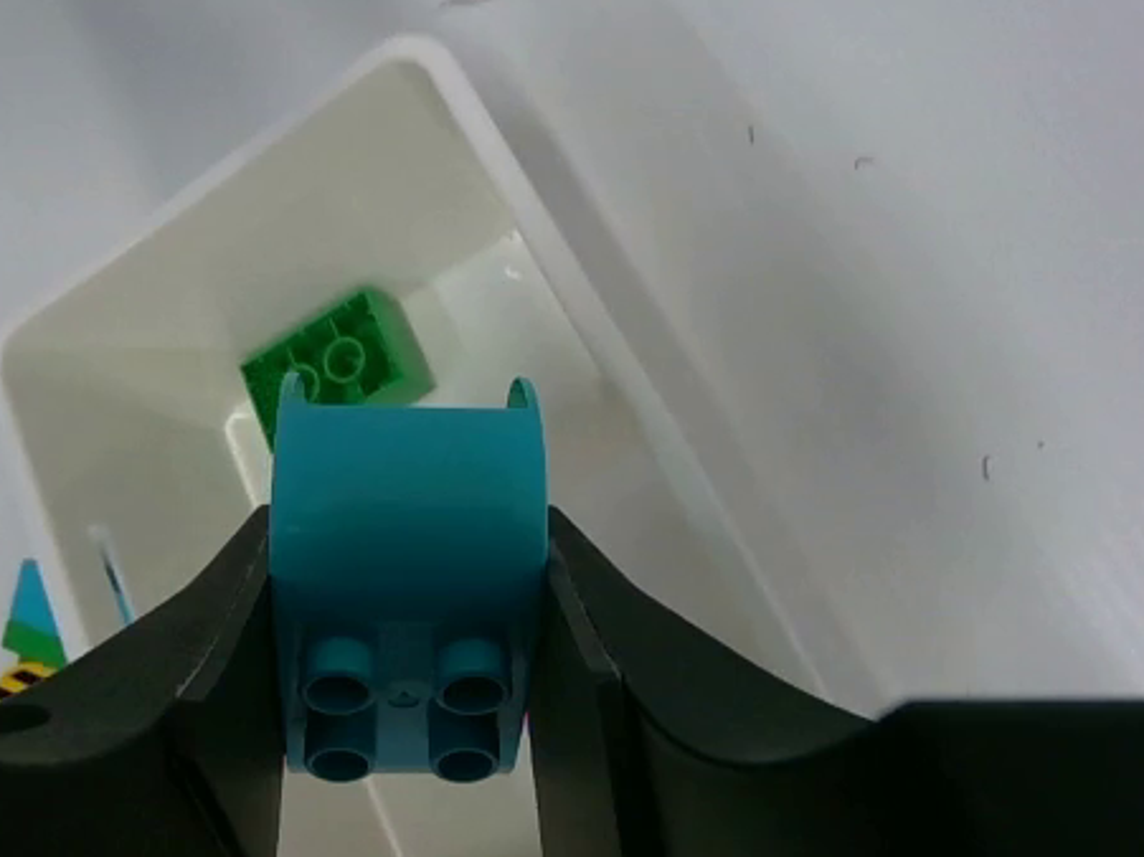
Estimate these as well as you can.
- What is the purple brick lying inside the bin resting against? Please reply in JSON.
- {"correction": "The brick lying inside the bin is green, not purple.", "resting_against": "It appears to lie close to the bin's inner wall, near a corner."}
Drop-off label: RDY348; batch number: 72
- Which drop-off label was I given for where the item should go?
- The drop-off label is RDY348.
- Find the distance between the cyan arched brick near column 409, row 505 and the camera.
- I'd estimate 11.4 centimeters.
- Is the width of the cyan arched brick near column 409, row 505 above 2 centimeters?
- yes
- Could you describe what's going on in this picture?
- A black two-fingered gripper is in the foreground, with a toy building block between its fingers above a white plastic bin. Another toy block lies in the bin, which rests on a pale surface marked with a few small dark specks. Part of a colourful item shows at the left edge.
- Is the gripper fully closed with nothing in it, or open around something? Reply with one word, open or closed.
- Open
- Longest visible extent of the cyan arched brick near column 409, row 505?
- Maybe 4.7 centimeters.
